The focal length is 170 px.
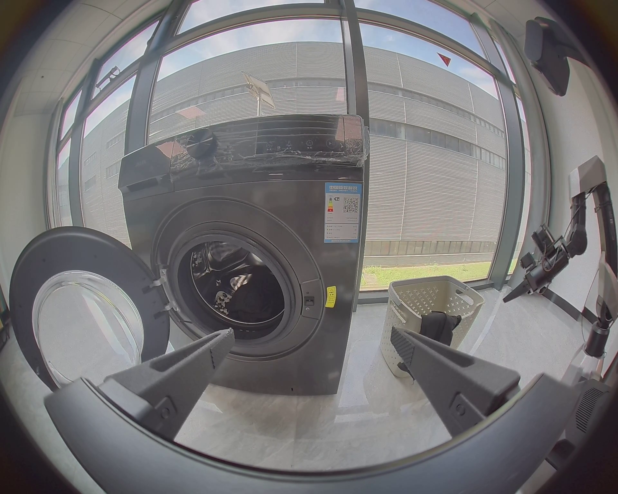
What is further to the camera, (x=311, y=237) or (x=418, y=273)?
(x=418, y=273)

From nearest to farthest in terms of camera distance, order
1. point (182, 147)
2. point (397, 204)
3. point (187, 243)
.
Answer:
point (182, 147), point (187, 243), point (397, 204)

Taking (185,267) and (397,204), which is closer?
(185,267)

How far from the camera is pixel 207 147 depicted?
0.806 ft

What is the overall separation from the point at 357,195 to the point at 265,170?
0.553 feet

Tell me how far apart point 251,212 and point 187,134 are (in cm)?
21.8

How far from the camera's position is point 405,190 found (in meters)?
0.876

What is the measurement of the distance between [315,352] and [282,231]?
0.338 metres

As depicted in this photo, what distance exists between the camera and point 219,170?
267 millimetres

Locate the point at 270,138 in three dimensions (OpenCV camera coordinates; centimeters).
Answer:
(-6.5, -18.7, 25.4)

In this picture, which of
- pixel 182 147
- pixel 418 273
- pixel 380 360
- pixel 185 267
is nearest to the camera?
pixel 182 147

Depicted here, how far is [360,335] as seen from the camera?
2.633 ft

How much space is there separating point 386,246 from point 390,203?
10.73 inches

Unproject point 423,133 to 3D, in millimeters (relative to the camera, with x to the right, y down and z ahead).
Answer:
(693, -681, 762)

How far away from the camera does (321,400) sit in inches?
19.21

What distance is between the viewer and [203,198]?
0.290m

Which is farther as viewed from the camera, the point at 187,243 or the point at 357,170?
the point at 187,243

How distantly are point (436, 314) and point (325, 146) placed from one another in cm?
55.7

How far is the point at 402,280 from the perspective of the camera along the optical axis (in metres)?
0.655

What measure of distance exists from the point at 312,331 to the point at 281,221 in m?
0.273

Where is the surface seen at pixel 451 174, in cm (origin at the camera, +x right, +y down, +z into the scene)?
(94.1, -47.8, 83.2)

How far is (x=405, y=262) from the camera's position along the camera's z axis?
1.030 metres

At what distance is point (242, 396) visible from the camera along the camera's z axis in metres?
0.486
